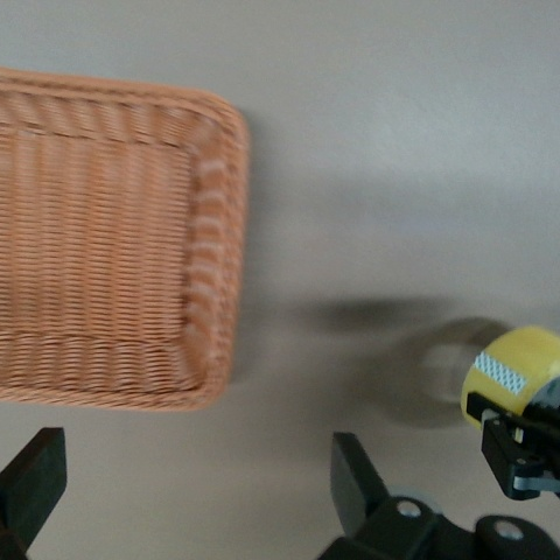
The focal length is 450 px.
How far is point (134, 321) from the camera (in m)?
0.403
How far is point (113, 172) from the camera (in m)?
0.368
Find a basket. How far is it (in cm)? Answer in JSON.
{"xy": [26, 233], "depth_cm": 37.8}
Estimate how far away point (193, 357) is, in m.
0.388
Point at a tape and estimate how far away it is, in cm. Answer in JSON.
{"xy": [529, 363], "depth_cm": 35.5}
